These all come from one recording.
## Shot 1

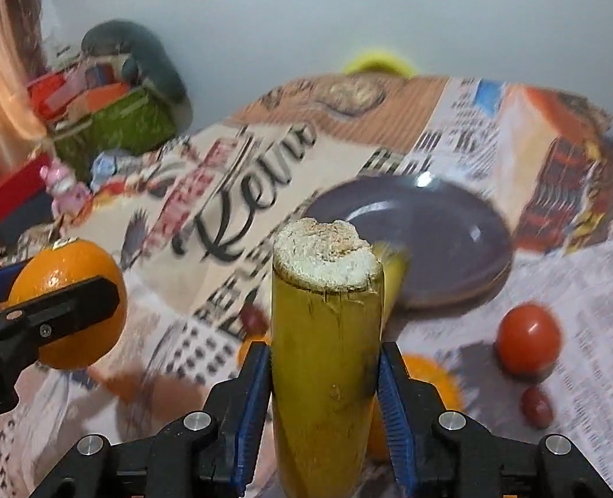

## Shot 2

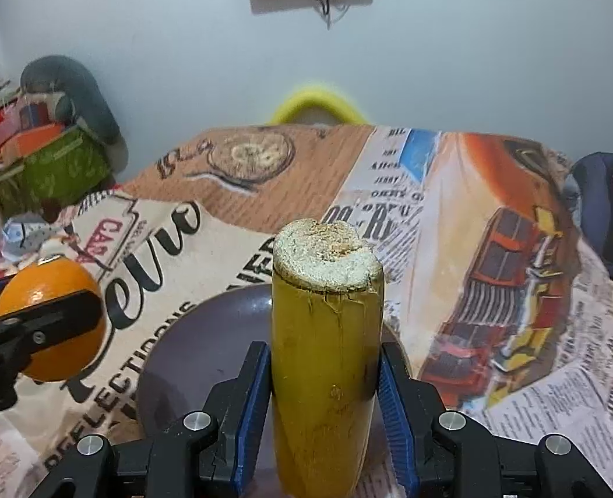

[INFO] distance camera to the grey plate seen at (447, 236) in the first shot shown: 31 centimetres.
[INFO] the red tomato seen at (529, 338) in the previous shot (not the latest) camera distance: 19 centimetres.
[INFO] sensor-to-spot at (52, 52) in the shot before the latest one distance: 137 centimetres.
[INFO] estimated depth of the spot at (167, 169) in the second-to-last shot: 47 centimetres.
